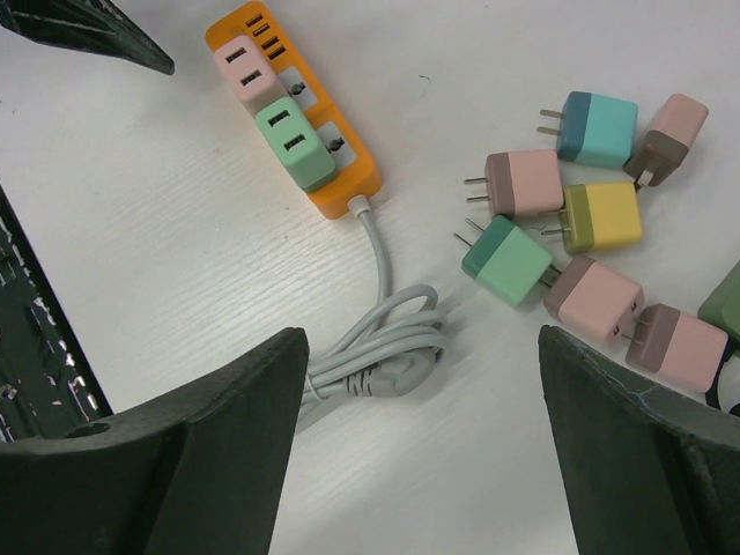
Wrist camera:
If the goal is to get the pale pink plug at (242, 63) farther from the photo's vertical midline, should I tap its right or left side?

Right.

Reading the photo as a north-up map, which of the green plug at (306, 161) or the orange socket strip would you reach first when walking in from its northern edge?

The orange socket strip.

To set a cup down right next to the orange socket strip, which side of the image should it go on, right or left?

Left.

